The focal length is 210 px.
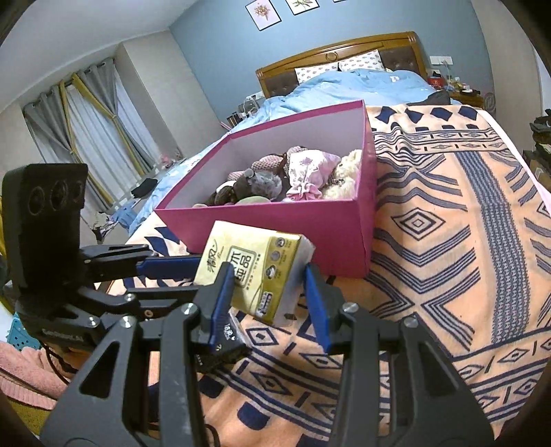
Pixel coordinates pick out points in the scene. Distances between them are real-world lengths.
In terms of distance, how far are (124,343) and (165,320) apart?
20mm

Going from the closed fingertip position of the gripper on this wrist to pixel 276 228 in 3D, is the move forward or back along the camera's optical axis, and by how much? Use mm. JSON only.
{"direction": "forward", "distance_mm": 62}

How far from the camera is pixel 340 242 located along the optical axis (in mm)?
169

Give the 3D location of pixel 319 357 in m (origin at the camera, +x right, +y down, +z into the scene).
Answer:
(0.048, 0.128, 0.155)

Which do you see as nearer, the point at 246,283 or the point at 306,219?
the point at 246,283

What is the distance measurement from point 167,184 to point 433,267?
124.4 cm

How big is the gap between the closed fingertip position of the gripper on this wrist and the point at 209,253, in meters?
0.05

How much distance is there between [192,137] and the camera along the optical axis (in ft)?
8.34

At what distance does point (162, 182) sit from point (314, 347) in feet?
4.12

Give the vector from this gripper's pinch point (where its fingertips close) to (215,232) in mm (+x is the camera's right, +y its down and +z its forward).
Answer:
(-38, -24, 20)

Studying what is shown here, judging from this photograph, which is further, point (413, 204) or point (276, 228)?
point (413, 204)

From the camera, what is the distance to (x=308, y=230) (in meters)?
0.18

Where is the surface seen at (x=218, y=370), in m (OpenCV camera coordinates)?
(-0.050, 0.163, 0.174)

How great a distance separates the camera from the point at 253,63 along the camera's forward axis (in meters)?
2.03

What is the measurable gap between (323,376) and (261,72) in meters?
2.62

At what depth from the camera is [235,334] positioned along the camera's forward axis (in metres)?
0.19

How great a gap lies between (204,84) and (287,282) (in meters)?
3.22

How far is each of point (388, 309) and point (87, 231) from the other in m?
2.38

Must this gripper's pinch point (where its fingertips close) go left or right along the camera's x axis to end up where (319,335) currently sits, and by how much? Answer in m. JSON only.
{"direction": "right", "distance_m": 0.021}

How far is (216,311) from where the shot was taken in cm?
7.8

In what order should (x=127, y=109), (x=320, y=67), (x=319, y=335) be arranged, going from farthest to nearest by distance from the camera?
(x=127, y=109)
(x=320, y=67)
(x=319, y=335)

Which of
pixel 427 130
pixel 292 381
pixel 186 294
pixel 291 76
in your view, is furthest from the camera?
pixel 291 76

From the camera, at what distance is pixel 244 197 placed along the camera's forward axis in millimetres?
322

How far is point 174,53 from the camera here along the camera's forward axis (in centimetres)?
211.0

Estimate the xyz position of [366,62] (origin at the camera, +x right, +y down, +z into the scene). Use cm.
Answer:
(86.2, -132.2, 132.1)

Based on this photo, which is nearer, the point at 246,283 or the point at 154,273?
the point at 246,283

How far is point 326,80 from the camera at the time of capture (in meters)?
1.41
